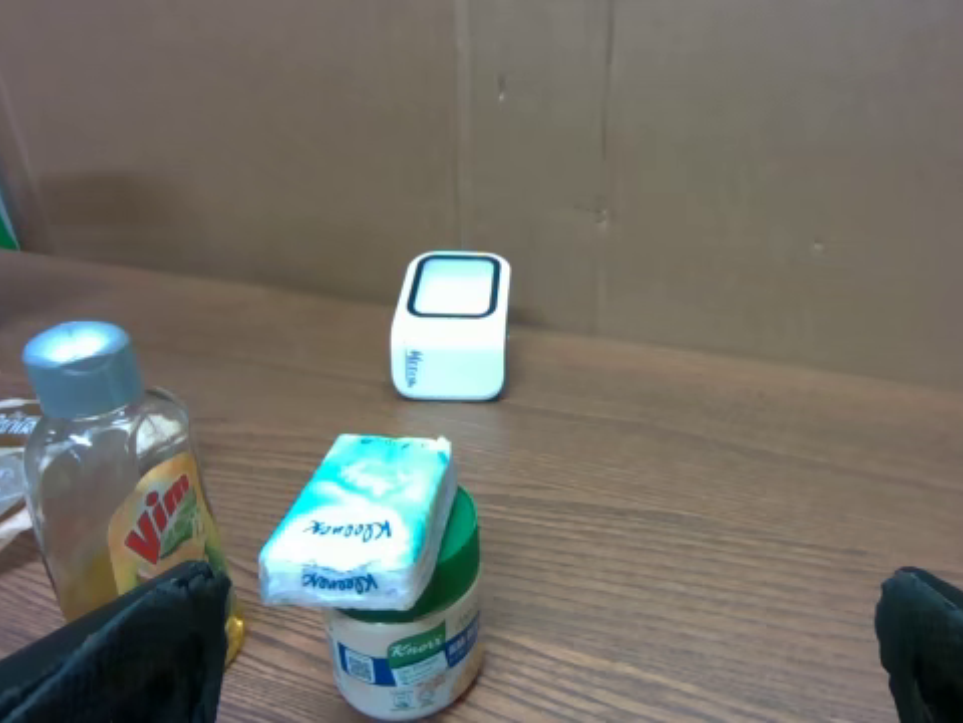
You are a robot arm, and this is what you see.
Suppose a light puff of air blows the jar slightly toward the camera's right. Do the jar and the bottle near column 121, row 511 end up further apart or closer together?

Further apart

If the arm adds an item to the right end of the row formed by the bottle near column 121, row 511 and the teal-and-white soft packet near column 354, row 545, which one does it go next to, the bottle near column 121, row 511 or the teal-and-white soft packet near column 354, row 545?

The teal-and-white soft packet

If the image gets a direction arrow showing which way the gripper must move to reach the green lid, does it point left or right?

Left

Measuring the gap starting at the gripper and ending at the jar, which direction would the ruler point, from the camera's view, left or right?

Left

